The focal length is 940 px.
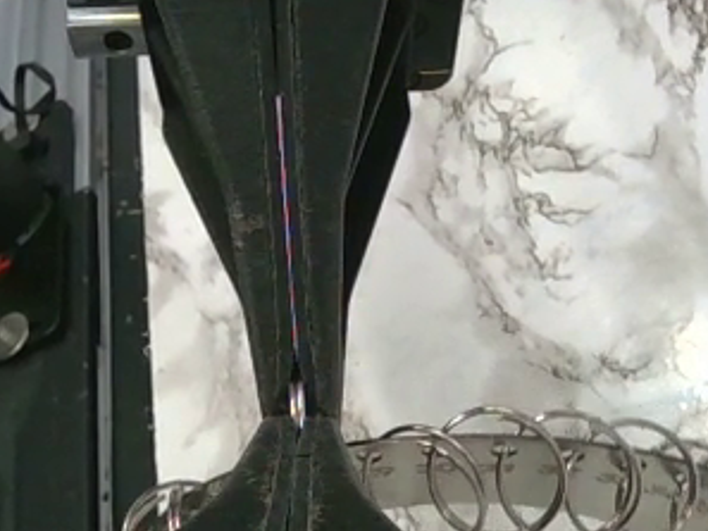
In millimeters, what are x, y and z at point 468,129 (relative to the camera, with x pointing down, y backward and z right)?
(-64, -452, 54)

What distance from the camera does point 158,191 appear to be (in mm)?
533

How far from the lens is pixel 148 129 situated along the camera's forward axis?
573 mm

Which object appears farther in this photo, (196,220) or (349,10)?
(196,220)

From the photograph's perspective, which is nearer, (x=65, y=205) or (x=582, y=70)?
(x=582, y=70)

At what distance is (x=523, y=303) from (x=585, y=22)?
15.8cm

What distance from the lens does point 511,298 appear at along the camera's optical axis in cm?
38.7

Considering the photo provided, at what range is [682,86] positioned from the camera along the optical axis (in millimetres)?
410

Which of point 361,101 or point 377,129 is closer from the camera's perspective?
point 361,101

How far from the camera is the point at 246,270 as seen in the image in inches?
5.68

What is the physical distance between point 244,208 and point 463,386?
9.66 inches

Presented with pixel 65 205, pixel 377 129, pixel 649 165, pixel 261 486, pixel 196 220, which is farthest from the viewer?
pixel 65 205

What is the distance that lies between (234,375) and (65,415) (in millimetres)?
98

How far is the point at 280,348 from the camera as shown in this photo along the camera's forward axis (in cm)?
14.6

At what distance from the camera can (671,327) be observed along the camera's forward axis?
13.72 inches

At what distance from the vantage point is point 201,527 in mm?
96

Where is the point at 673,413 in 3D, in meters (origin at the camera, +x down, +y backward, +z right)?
(0.052, -0.329, 0.113)

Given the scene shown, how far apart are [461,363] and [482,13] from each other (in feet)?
0.68

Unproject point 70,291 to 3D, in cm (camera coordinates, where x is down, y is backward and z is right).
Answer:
(1.5, -51.4, -15.7)

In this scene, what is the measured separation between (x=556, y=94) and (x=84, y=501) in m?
0.29

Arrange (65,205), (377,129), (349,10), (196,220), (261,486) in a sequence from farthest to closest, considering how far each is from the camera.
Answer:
(65,205), (196,220), (377,129), (349,10), (261,486)

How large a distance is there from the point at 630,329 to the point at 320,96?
0.810ft

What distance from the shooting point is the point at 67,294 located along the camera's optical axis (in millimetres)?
513
